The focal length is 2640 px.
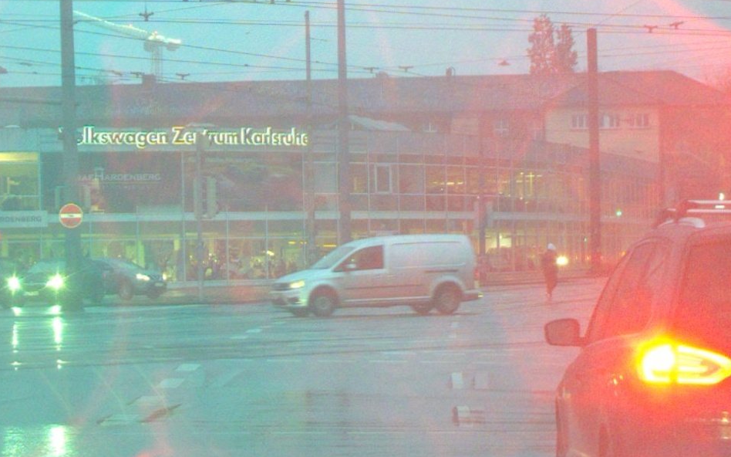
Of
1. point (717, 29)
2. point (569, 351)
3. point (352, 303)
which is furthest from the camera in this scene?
point (352, 303)

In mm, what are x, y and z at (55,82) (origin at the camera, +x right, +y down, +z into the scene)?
(-7874, -3677, 67097)

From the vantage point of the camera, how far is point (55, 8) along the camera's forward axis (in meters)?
67.1

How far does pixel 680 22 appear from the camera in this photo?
20.4 meters

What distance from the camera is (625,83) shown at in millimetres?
20498

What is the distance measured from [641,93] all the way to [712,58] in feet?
1.95

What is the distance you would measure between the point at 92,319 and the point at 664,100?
47834mm

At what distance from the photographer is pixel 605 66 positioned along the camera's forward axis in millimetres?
20398

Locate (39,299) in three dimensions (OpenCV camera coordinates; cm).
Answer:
(-831, 179, 6710)

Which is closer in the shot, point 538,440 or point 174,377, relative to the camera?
point 538,440

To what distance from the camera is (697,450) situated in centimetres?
1184

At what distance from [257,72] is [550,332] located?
55.8m

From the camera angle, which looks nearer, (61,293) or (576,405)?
(576,405)

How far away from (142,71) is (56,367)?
25.7 feet

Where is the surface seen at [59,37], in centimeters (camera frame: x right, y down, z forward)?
(-780, -485, 6727)

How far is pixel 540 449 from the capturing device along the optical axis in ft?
39.1

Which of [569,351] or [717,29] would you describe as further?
[717,29]

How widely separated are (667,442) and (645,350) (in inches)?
17.0

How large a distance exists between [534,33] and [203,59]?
156ft

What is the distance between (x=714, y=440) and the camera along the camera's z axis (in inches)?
467

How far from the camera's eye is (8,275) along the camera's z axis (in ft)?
220

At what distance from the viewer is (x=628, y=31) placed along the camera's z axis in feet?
67.4

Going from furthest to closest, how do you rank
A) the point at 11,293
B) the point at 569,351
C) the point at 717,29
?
the point at 11,293
the point at 717,29
the point at 569,351
